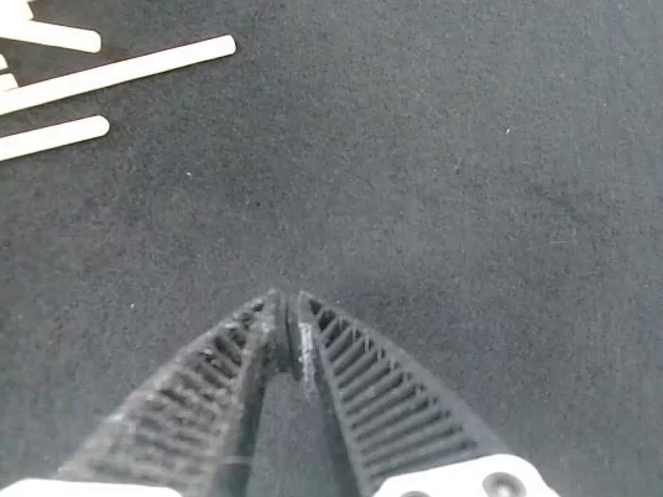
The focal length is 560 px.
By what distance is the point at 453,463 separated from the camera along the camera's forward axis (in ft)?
0.281

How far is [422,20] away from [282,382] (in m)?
0.139

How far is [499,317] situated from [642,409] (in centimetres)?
5.8

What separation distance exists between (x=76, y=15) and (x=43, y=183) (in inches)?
2.21

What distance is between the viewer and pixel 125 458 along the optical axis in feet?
0.279

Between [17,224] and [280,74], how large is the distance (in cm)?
9.2

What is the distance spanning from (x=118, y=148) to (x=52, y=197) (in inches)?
0.91

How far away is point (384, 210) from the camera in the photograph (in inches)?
7.28

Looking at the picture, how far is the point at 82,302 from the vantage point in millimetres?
157

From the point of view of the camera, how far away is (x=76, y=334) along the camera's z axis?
15.5cm

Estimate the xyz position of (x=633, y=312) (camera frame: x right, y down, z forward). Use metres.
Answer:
(0.106, 0.022, 0.199)

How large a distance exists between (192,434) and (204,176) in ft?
0.327

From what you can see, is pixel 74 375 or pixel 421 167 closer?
pixel 74 375

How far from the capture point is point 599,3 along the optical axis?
0.749 feet

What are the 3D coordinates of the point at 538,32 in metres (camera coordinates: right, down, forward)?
(0.081, -0.084, 0.218)

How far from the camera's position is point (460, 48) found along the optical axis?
207mm

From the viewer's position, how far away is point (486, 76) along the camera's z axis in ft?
0.679

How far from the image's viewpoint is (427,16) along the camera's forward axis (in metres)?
0.207

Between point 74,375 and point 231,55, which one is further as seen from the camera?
point 231,55

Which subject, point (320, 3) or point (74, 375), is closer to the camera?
point (74, 375)

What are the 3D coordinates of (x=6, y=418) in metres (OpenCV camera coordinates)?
(-0.084, 0.044, 0.147)
